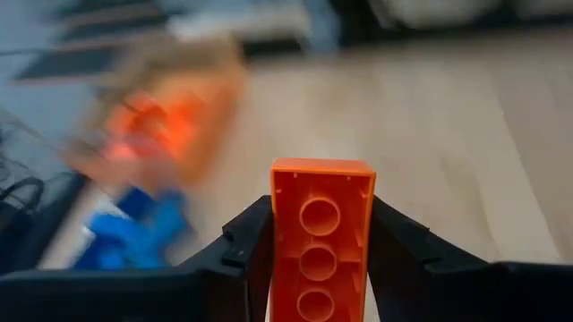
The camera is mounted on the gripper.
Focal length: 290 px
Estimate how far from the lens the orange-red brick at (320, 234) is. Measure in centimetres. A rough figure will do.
It's 9 cm away.
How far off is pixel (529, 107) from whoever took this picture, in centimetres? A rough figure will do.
The camera is 33 cm from pixel (529, 107).
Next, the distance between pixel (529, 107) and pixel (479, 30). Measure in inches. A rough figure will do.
It comes to 6 in.
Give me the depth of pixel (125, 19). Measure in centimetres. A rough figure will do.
About 258 cm.
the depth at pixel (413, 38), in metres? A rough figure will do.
Roughly 0.43 m from the viewpoint.
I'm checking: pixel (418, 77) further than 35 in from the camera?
No.
